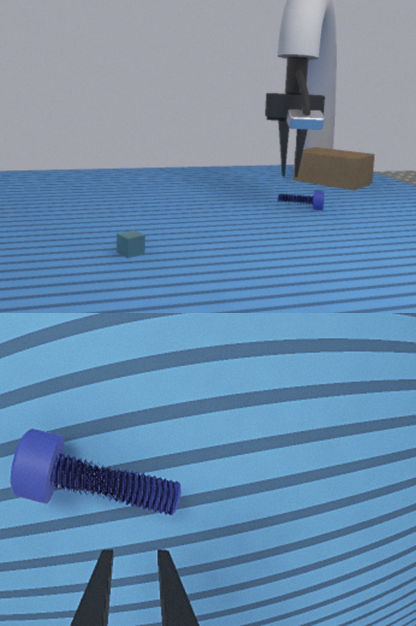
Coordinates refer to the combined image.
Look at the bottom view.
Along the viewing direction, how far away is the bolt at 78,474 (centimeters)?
14.0 centimeters
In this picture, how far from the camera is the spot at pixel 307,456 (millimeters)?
198 millimeters
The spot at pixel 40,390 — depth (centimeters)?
14.3 centimeters
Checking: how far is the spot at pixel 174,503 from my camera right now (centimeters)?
15.7 centimeters
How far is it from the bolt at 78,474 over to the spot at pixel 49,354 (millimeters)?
69 millimeters
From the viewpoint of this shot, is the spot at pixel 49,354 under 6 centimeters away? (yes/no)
no
